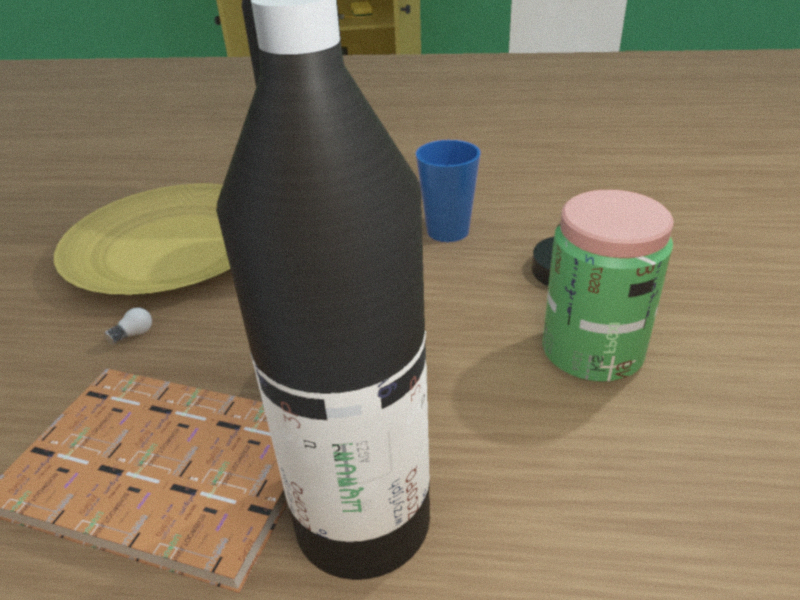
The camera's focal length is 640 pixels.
Check which of the bottle at (331,297) and the plate at (146,242) is farther from the camera.
A: the bottle
B: the plate
Answer: B: the plate
Based on this photo, what's the distance between pixel (377,562) and the book at (154,478)?
A: 0.108 m
B: 0.164 m
Answer: B: 0.164 m
Does pixel (381,470) or the book at (154,478) sit farther from the camera?
A: the book at (154,478)
B: pixel (381,470)
Answer: A: the book at (154,478)
What distance separates the cup at (448,187) from the camera?
A: 0.393 m
B: 0.633 m
Answer: B: 0.633 m
From the camera, how far is pixel (377,562)?
A: 0.674 m
B: 0.371 m
C: 1.224 m
Answer: B: 0.371 m
How far do you reckon the plate at (146,242) is from pixel (629,245)?
A: 0.511 m
B: 0.785 m
Answer: A: 0.511 m
